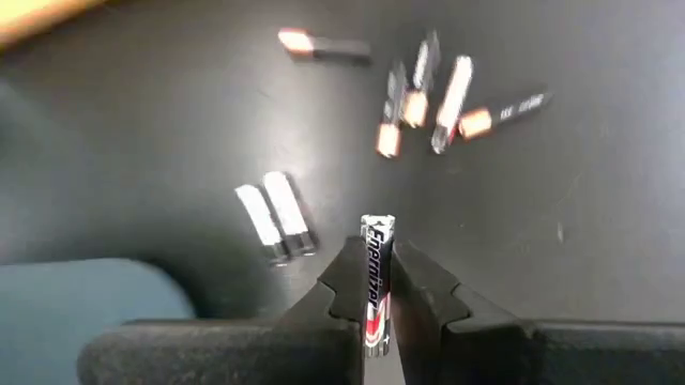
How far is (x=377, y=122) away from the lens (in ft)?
0.573

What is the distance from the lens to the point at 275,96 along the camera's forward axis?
0.590 feet

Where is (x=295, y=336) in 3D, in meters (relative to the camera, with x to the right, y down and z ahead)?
(-0.005, 0.014, 0.035)

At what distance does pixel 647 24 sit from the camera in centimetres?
16.0

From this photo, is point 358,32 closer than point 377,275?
No

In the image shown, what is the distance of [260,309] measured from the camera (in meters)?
0.186

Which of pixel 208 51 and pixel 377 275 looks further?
pixel 208 51

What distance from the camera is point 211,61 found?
0.600 feet

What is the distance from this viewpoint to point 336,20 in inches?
6.88

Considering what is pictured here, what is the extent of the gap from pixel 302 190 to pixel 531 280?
0.404 feet

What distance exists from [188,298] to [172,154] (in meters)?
0.080

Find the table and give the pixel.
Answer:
(599, 214)

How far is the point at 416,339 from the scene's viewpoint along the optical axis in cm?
7.1

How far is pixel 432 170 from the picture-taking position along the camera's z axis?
173 millimetres

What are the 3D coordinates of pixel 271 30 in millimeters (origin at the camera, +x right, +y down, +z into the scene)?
(-38, -86, 179)

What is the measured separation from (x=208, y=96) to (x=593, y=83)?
0.192 metres

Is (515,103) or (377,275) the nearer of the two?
(377,275)

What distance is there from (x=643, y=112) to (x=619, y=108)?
0.036 feet
